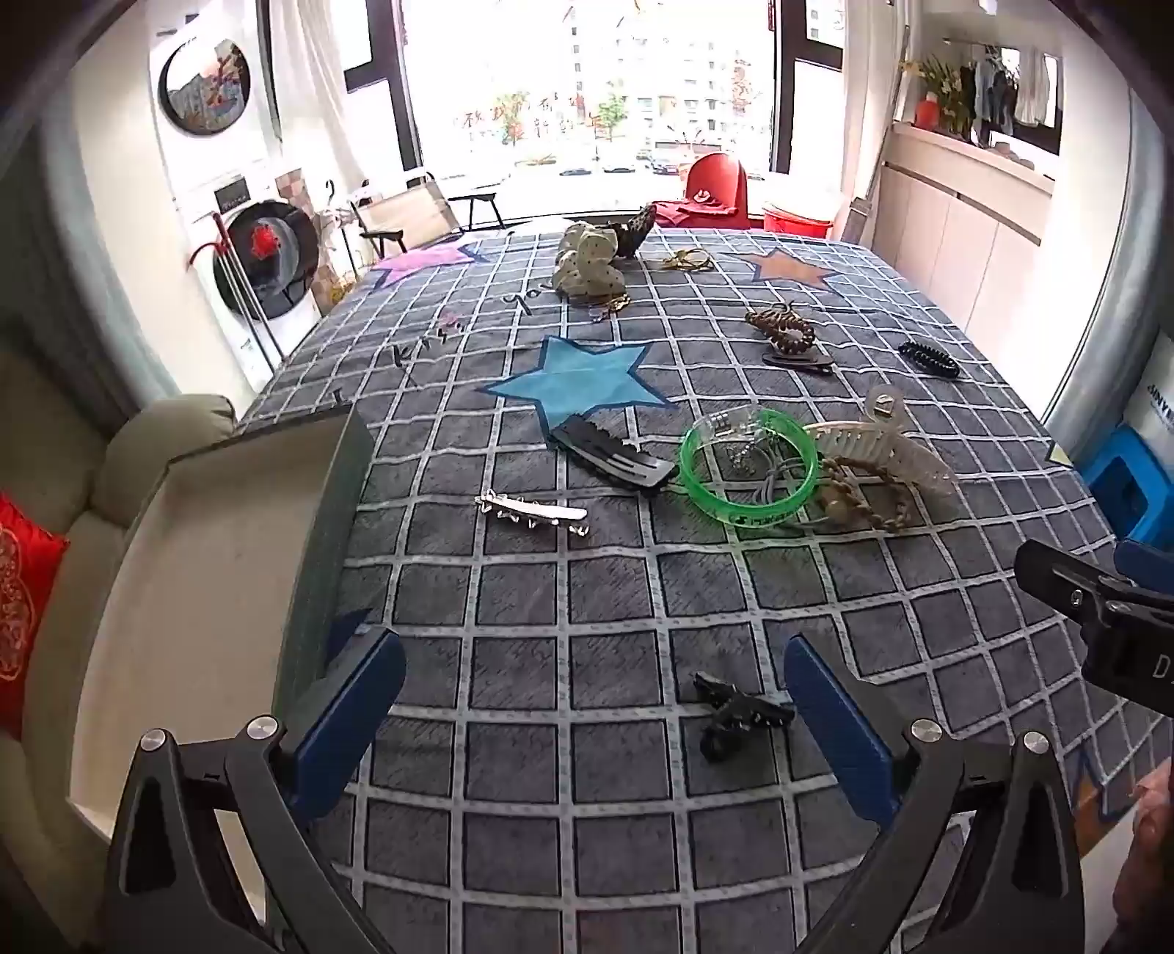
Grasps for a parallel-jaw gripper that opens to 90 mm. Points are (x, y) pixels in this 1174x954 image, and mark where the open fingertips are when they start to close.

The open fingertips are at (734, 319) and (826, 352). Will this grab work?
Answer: Yes

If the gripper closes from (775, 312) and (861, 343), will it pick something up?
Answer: No

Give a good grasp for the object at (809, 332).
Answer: [[734, 324], [823, 349]]

